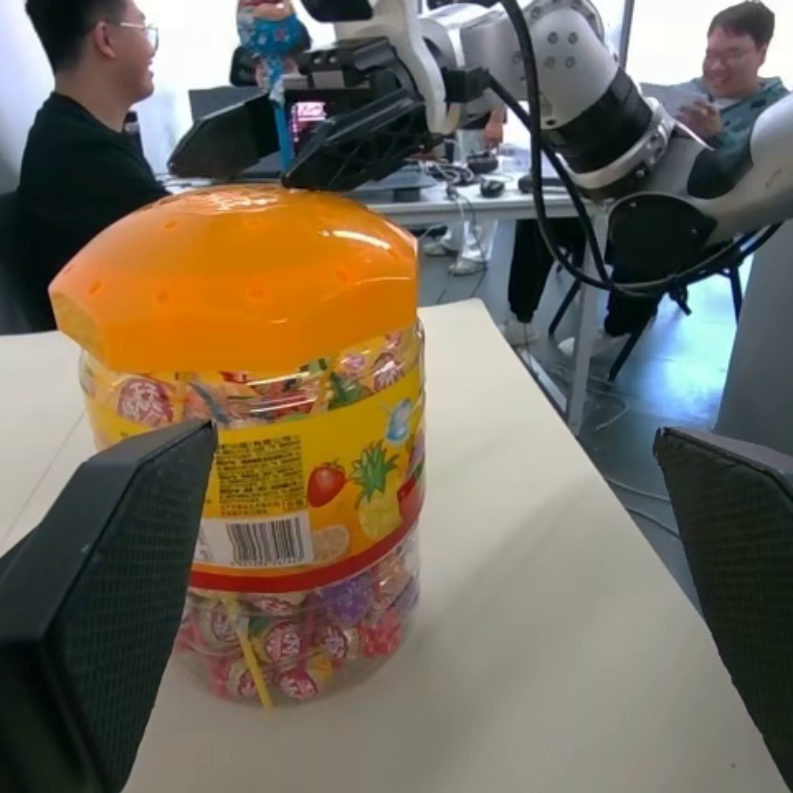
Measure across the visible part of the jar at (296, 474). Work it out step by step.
Real size ≈ 21.4 cm
Edge pixels: (205, 188), (360, 671)
Size in the image = √((360 − 205)² + (671 − 188)²) = 507 px
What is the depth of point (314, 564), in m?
0.25
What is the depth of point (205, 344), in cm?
20.4
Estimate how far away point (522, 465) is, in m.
0.47
